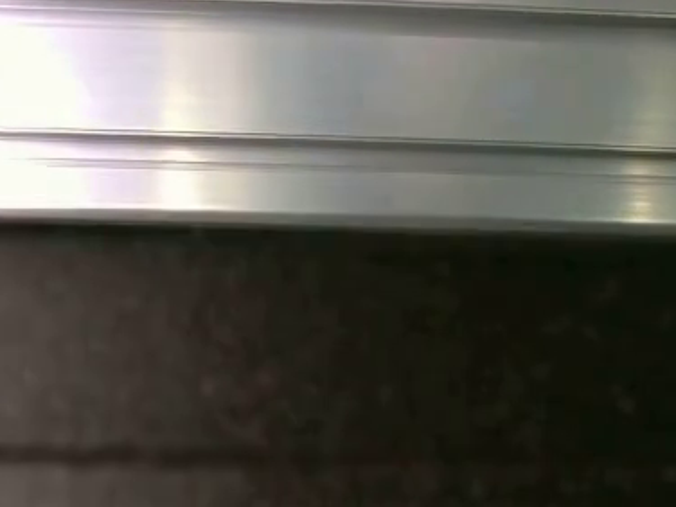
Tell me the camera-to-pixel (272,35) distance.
Looks like 21.2 cm.

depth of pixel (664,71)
Around 20.4 cm.

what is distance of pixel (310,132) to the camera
I'd say 20.9 cm.

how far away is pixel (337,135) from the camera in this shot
About 20.8 cm from the camera.

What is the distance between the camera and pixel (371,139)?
That's 20.5 cm.

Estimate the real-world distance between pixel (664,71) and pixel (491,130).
About 5.3 cm apart.

